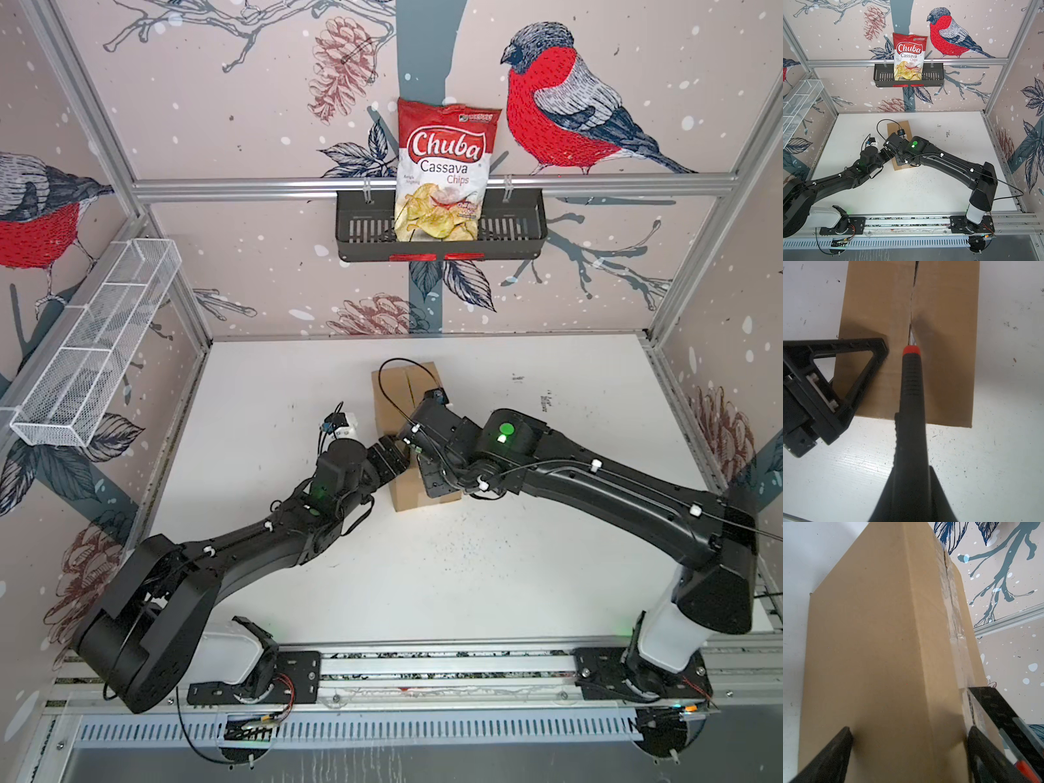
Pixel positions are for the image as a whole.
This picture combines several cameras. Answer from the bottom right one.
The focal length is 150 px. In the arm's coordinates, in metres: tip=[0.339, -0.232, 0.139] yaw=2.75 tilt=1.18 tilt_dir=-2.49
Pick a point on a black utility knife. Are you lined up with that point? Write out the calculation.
Black utility knife: at (1003, 718)
Spot straight below the gripper: (907, 733)
Error right in the image ≈ 0.046 m
Error up in the image ≈ 0.008 m
Image right, in the arm's axes = (cos(yaw), sin(yaw)) = (cos(2.75), sin(2.75)) = (-0.924, 0.382)
Image up, in the arm's axes = (-sin(yaw), cos(yaw)) = (-0.382, -0.924)
Move = error right * image right + error up * image up = 0.046 * (-0.924, 0.382) + 0.008 * (-0.382, -0.924) = (-0.046, 0.010) m
Target = tip + move = (0.339, -0.232) + (-0.046, 0.010) = (0.293, -0.222) m
Distance to move = sqrt((-0.046)^2 + 0.010^2) = 0.047 m
Lined up (within 0.02 m)? 0.047 >= 0.02, so no
